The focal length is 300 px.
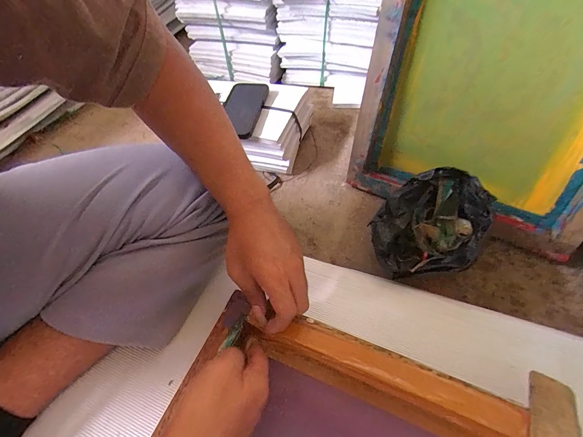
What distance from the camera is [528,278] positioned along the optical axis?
0.441m

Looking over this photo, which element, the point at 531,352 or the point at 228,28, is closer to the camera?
the point at 531,352

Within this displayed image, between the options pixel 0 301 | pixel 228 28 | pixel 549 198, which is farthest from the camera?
pixel 228 28

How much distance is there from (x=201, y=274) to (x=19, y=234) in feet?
0.659

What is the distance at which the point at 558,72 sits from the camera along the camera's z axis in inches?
14.38

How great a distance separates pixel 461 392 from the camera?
30.0cm

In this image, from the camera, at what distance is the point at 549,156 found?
0.414m

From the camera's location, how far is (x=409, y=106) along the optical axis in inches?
18.77

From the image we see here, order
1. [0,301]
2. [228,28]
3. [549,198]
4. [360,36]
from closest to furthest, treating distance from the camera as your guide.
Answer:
[0,301]
[549,198]
[360,36]
[228,28]

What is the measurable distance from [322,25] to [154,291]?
2.252 feet

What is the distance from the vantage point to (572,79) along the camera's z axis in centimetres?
36.4

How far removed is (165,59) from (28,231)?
242mm

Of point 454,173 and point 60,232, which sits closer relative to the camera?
point 60,232

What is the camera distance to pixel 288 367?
356mm

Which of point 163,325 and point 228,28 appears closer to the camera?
point 163,325

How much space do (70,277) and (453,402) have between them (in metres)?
0.434

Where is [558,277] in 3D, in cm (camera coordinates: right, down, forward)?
(38.5, 8.6, 43.5)

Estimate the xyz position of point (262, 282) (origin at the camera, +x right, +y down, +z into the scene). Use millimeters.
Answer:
(-31, 67, 315)

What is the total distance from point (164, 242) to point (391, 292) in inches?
12.15

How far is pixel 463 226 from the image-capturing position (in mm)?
452

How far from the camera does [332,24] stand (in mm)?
704

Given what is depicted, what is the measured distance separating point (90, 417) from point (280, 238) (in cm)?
30.9

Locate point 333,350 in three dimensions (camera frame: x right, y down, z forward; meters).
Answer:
(0.046, 0.146, 0.333)
